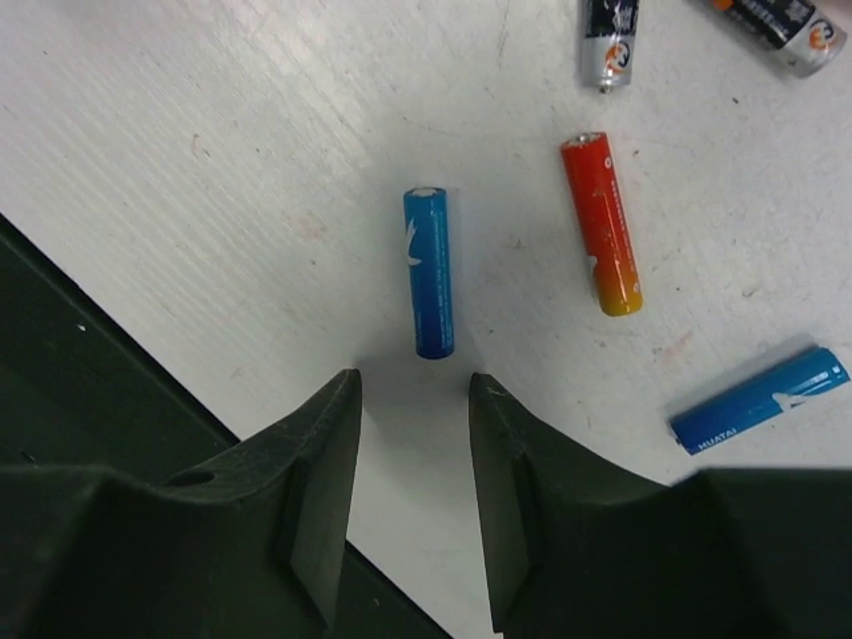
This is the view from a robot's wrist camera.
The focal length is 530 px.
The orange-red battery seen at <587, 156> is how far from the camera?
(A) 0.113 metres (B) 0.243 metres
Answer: (A) 0.113 metres
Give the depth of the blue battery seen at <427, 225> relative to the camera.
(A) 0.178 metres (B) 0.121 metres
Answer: (B) 0.121 metres
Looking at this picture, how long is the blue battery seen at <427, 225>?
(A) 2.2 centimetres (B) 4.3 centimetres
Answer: (B) 4.3 centimetres
